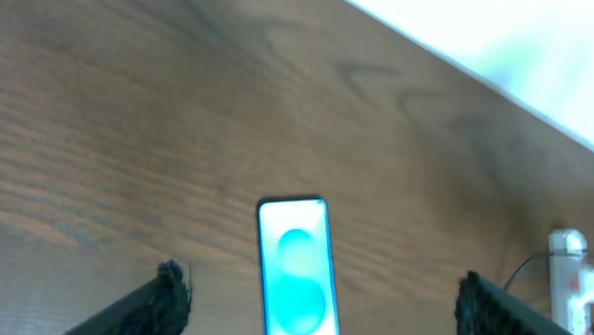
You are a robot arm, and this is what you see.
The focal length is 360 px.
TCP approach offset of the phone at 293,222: 230 millimetres.
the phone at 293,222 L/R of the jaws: Left.
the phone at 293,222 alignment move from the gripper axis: Left 29 millimetres, down 137 millimetres.
